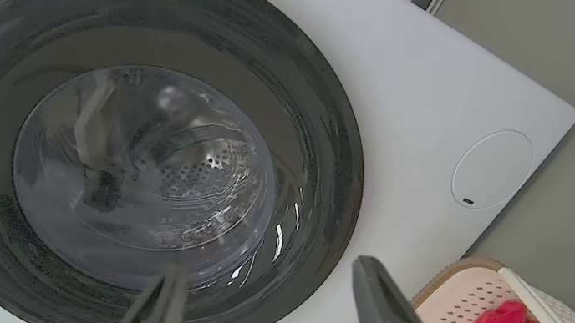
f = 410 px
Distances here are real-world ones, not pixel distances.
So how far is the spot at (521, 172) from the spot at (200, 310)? 49.5 cm
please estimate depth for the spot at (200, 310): 57.0 cm
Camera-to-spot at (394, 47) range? 48.2 cm
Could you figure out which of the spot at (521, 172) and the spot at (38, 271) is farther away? The spot at (521, 172)
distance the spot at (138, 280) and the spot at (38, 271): 12.9 cm
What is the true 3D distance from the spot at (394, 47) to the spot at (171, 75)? 24.3 cm
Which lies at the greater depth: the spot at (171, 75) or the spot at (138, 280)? The spot at (138, 280)
